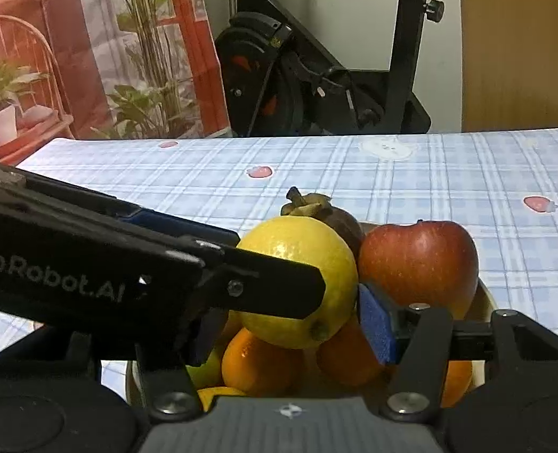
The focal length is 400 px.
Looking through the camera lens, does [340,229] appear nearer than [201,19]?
Yes

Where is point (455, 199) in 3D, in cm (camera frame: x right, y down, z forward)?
(14.5, -2.0, 30.6)

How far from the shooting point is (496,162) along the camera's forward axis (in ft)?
1.12

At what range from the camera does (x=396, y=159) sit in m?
0.38

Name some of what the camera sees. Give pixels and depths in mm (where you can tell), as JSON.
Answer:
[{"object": "red apple", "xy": [418, 260], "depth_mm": 171}, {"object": "exercise bike", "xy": [321, 69], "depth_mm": 879}, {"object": "yellow lemon", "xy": [293, 249], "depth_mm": 140}, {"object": "dark mangosteen", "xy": [325, 212]}]

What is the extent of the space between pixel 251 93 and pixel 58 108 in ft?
2.09

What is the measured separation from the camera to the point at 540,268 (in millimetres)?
225

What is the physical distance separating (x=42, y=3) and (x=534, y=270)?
110.3 cm

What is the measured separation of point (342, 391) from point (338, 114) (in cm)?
99.8

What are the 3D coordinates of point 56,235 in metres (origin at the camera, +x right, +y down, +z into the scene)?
(-0.043, 0.002, 0.069)

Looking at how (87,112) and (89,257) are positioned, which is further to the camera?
(87,112)

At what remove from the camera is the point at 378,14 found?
1.13m

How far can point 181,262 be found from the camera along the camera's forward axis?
0.08 meters

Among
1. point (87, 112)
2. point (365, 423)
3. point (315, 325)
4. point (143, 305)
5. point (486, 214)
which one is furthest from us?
point (87, 112)

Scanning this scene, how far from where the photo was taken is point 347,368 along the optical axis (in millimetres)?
173

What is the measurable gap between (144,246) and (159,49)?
1.14 m

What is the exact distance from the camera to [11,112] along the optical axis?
0.82 metres

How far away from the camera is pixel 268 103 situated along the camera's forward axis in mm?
1279
